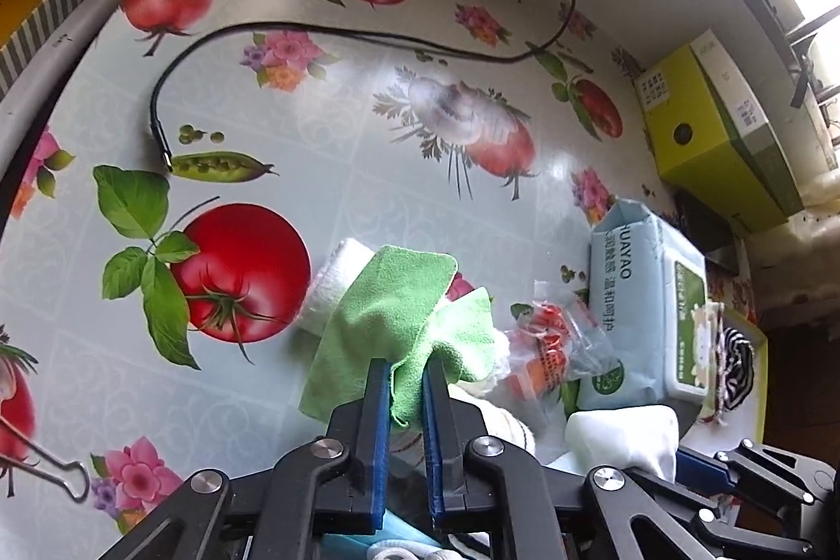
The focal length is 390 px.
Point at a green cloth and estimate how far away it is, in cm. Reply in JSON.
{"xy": [391, 316], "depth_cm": 12.3}
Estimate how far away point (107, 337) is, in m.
0.141
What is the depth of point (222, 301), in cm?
16.7
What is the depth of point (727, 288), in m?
0.372
